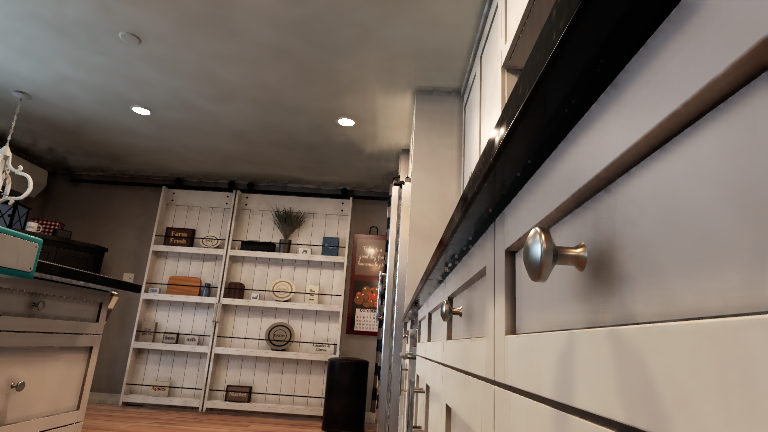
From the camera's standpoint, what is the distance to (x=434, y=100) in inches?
124.03

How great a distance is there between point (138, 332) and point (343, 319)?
2060 millimetres

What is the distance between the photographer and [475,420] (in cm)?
51.6

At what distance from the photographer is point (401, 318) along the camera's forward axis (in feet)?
9.243

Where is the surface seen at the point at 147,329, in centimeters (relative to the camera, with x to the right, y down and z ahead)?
(-238.8, 114.6, 474.9)

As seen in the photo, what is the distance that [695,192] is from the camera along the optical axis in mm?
173

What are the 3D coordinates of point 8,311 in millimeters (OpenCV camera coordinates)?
(-1072, 273, 1343)

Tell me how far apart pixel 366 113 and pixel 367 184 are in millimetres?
1639

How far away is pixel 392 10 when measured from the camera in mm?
2441

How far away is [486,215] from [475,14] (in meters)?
2.228

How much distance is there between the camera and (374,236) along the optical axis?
5096mm

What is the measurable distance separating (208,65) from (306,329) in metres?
2.773

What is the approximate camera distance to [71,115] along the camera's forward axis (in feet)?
12.877

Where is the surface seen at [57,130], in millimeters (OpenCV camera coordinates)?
(-2950, -772, 4250)

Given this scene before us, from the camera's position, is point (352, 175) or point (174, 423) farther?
point (352, 175)

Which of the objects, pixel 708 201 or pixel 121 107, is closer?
pixel 708 201

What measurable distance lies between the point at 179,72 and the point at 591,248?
3405 mm

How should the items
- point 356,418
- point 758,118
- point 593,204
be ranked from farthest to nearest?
point 356,418
point 593,204
point 758,118

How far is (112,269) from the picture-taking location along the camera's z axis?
16.576ft

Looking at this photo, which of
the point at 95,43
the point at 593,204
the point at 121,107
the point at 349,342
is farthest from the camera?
the point at 349,342

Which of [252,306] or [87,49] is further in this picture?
[252,306]

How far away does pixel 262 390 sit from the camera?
4.641 m

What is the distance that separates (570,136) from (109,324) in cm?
561.8
